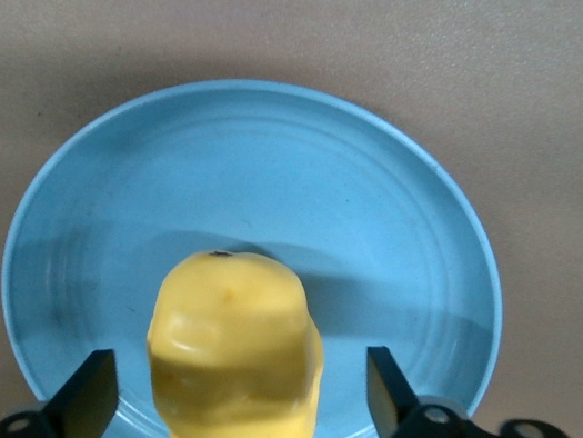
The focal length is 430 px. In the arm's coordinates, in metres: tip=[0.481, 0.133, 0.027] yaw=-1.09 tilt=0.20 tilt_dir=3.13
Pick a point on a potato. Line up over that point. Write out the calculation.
Potato: pixel (237, 364)
Where the gripper would land: (243, 365)
Gap right in the image ≈ 0.000 m
Gap up in the image ≈ 0.011 m
Image right, in the arm's axes = (cos(yaw), sin(yaw)) = (cos(-1.09), sin(-1.09)) = (0.462, -0.887)
Image up, in the arm's axes = (-sin(yaw), cos(yaw)) = (0.887, 0.462)
Move = gap right · image right + gap up · image up = 0.000 · (0.462, -0.887) + 0.011 · (0.887, 0.462) = (0.010, 0.005) m
Target = tip + move = (0.481, 0.133) + (0.010, 0.005) = (0.491, 0.138) m
Distance to move = √(0.010² + 0.005²) = 0.011 m
Lined up before the move (within 0.02 m)? 0.011 < 0.02, so yes
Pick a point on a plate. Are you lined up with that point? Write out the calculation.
Plate: pixel (358, 195)
Where the gripper would land: (243, 365)
Gap right in the image ≈ 0.043 m
Gap up in the image ≈ 0.060 m
Image right, in the arm's axes = (cos(yaw), sin(yaw)) = (cos(-1.09), sin(-1.09)) = (0.462, -0.887)
Image up, in the arm's axes = (-sin(yaw), cos(yaw)) = (0.887, 0.462)
Move = gap right · image right + gap up · image up = 0.043 · (0.462, -0.887) + 0.060 · (0.887, 0.462) = (0.073, -0.010) m
Target = tip + move = (0.481, 0.133) + (0.073, -0.010) = (0.554, 0.123) m
Distance to move = √(0.073² + (-0.010)²) = 0.074 m
Lined up (within 0.02 m)? 0.074 ≥ 0.02, so no
